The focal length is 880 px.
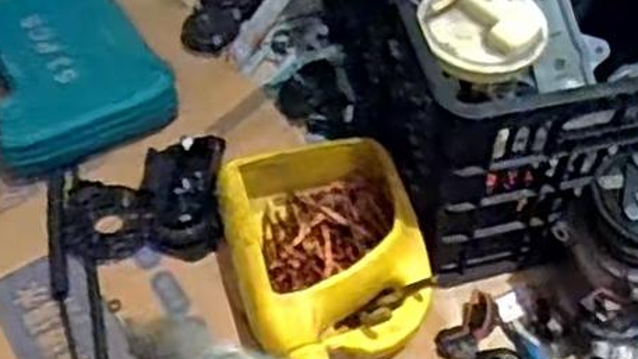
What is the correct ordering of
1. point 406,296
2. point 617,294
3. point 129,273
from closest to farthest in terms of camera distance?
point 617,294 < point 406,296 < point 129,273

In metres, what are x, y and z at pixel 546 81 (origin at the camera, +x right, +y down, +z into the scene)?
(0.242, -0.105, 0.924)

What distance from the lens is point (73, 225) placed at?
0.983 m

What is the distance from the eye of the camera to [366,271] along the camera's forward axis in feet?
2.746

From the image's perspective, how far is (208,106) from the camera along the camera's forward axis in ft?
3.526

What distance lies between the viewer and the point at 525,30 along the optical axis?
80.6cm

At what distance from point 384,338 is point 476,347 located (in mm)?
110

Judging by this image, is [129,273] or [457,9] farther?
[129,273]

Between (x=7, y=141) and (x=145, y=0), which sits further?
(x=145, y=0)

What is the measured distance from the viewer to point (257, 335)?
84.1 centimetres

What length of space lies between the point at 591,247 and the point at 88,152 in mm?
564

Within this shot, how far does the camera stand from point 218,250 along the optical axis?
3.105 feet

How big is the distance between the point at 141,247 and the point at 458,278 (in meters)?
0.341

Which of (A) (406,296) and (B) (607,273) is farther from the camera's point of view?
(A) (406,296)

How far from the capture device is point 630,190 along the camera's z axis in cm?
76.3

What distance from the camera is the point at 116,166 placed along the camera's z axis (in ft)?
3.375

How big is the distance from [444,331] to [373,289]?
4.33 inches

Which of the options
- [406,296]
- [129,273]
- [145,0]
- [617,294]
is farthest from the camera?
[145,0]

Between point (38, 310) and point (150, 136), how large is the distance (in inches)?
9.41

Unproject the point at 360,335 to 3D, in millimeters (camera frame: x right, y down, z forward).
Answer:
(40, 147, 829)

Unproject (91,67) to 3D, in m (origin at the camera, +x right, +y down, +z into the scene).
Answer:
(-0.254, -0.126, 1.063)

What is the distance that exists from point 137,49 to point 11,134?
0.180 m

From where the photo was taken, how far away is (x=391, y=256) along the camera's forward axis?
2.771ft
